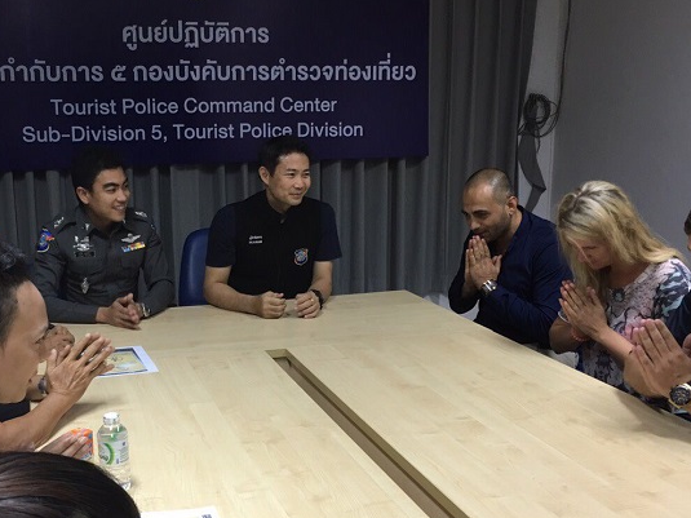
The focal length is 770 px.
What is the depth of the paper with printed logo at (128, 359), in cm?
234.2
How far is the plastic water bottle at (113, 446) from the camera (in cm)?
156.1
